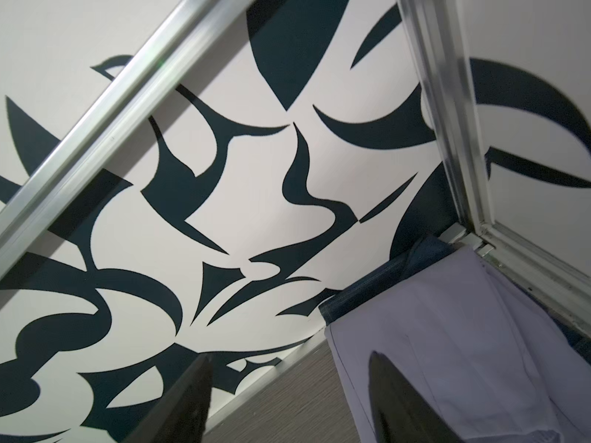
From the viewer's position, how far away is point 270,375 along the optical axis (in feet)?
1.54

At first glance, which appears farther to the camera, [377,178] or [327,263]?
[327,263]

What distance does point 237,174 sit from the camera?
0.28m

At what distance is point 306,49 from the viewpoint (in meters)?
0.24

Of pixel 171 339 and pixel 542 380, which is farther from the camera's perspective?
pixel 171 339

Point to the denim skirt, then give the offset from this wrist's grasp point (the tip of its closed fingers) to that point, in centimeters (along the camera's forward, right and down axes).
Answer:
(368, 285), offset (32.5, 12.4, 5.0)

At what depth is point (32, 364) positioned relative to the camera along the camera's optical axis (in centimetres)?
32.7

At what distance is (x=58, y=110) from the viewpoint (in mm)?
206

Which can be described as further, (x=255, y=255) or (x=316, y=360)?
(x=316, y=360)

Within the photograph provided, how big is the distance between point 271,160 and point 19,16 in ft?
0.70

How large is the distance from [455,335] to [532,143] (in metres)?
0.20

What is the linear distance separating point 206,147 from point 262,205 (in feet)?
0.30

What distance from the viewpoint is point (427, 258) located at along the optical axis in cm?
36.7

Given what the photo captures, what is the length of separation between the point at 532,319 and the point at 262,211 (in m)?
0.31

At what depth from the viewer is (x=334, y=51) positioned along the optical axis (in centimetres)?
24.9

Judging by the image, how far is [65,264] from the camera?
27.4cm

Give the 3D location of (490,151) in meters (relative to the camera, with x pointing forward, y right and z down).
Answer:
(0.316, 0.246, -0.082)

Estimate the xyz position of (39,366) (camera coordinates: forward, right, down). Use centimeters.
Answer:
(33.3, -35.1, 18.7)
